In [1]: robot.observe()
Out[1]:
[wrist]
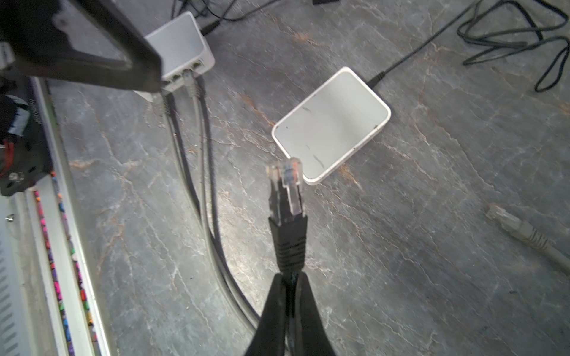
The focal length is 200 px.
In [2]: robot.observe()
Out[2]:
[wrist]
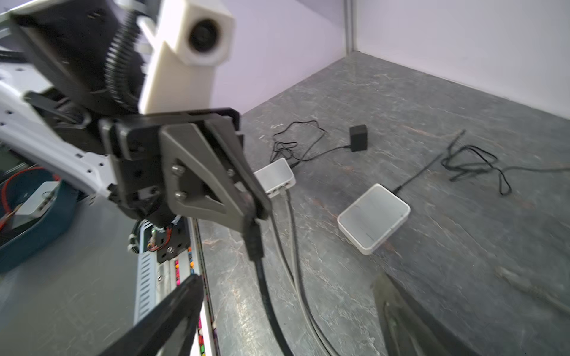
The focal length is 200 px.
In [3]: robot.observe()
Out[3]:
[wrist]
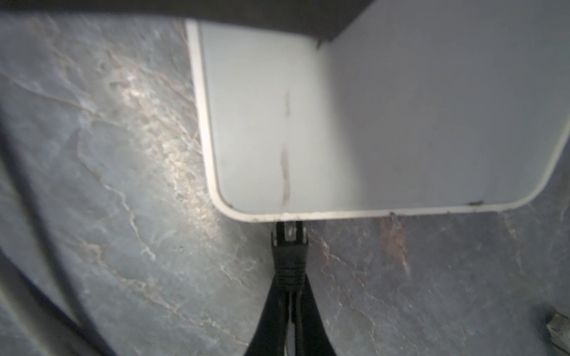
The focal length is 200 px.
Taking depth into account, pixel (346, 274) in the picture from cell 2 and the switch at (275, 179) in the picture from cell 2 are 22.2cm apart.
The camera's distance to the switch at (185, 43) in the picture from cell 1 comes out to 24.6cm.
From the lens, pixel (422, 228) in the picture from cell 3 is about 9.3cm away.
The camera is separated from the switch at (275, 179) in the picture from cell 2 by 44.1cm.
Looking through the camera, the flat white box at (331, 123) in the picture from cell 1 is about 19.7cm away.
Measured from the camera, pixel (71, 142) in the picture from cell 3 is 6.8cm away.
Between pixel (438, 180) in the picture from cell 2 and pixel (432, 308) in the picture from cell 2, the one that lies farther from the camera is pixel (438, 180) in the picture from cell 2.
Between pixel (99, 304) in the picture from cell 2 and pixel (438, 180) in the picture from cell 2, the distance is 68.3cm.
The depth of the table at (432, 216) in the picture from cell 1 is 18.7cm.
